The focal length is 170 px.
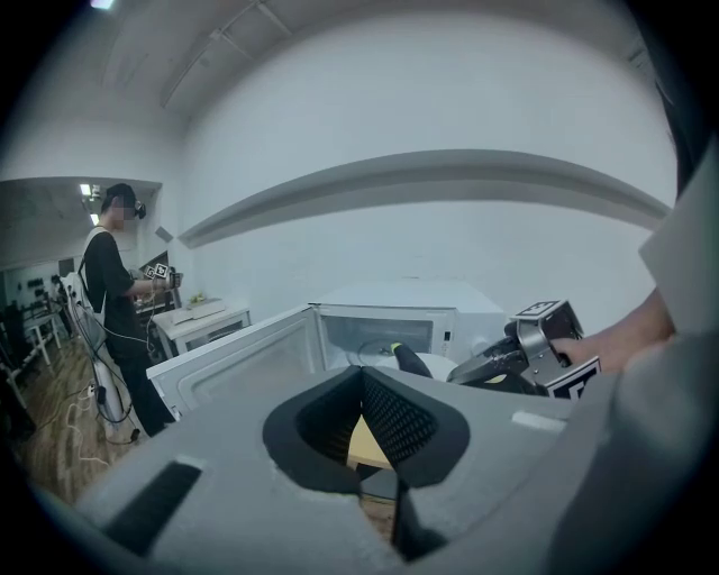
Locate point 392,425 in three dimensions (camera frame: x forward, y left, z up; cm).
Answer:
(7.2, -1.7, -7.2)

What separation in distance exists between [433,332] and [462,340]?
66mm

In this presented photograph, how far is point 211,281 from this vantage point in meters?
1.347

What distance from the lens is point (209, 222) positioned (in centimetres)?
110.6

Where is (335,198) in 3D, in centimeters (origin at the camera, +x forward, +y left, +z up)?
(83.4, 13.2, 46.4)

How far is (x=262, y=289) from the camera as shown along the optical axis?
1.101 m

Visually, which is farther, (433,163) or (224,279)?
(224,279)

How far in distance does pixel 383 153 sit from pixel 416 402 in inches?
30.50

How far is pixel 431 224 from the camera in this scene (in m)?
0.707

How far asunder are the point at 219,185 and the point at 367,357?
57.68 inches

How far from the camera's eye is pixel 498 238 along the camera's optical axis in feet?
2.031

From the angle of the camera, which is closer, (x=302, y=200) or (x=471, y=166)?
(x=471, y=166)

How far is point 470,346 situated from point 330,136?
3.089ft

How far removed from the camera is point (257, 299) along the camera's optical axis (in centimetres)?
113.2

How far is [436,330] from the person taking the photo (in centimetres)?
34.7

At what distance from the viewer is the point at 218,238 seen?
122.2 cm

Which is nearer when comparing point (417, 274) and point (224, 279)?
point (417, 274)
